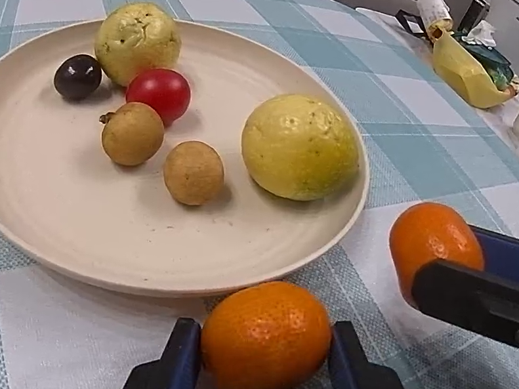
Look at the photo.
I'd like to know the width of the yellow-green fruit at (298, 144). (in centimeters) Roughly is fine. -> 6 cm
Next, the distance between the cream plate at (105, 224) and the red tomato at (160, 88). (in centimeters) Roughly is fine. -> 8 cm
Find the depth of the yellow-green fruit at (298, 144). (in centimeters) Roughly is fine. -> 19 cm
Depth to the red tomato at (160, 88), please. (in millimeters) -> 211 mm
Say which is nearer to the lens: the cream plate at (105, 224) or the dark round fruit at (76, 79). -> The cream plate
